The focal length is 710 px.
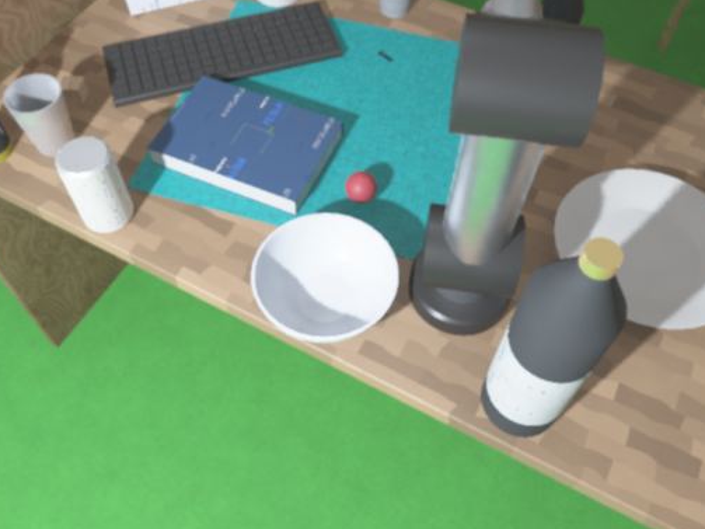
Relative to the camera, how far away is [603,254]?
1.819 feet

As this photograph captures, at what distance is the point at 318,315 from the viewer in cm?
86.8

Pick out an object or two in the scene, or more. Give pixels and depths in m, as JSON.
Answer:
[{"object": "keyboard", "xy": [219, 52], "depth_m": 1.088}, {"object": "cup", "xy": [42, 122], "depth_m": 0.930}]

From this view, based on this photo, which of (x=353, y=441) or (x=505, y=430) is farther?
(x=353, y=441)

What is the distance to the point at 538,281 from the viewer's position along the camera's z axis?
615 millimetres

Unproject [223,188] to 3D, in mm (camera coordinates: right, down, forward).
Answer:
(-178, -105, 969)

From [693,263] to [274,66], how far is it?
65.6cm

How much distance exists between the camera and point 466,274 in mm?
771

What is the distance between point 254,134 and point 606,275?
0.575m

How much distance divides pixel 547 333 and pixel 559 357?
3.1 centimetres

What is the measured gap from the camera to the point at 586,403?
2.688 ft

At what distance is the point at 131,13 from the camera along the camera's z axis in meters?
1.155

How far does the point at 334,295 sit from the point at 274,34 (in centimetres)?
47.6

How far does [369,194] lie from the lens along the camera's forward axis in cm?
93.3

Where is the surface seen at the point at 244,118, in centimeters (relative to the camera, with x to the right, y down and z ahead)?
(-15.4, -20.7, 99.7)

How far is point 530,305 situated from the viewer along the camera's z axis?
2.018 feet
